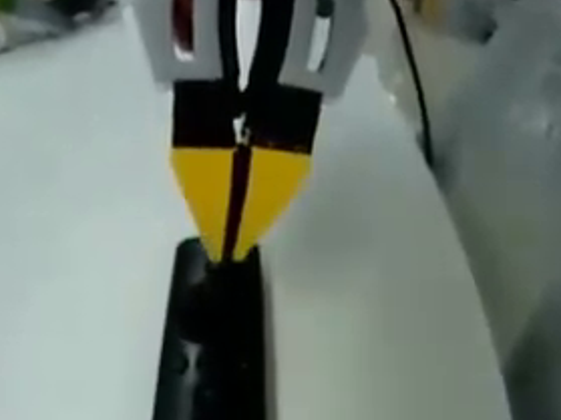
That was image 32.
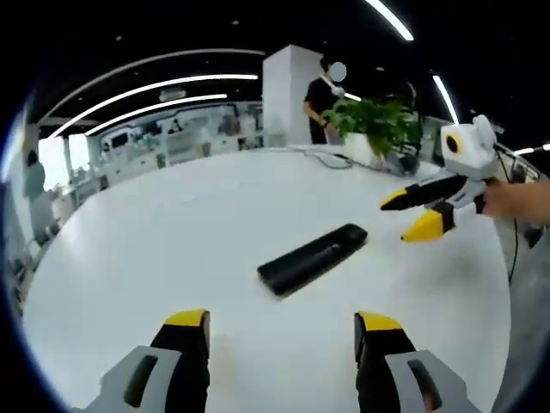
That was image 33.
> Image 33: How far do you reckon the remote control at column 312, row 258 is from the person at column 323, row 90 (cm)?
About 157.4 cm.
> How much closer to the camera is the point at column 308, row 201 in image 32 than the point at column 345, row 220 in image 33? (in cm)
4.1 cm.
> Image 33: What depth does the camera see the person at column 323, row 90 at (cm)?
About 123.7 cm.
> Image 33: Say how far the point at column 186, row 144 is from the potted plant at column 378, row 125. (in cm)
About 218.0 cm.
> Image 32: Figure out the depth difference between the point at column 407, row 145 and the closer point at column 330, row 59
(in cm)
About 16.9 cm.
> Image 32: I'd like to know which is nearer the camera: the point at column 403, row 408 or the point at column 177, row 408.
The point at column 177, row 408.
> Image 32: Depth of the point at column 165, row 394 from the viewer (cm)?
About 13.0 cm.
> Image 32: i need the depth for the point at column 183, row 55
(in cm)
About 12.9 cm.
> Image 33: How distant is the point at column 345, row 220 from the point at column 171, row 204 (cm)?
About 34.8 cm.
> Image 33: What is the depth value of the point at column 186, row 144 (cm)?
About 191.2 cm.
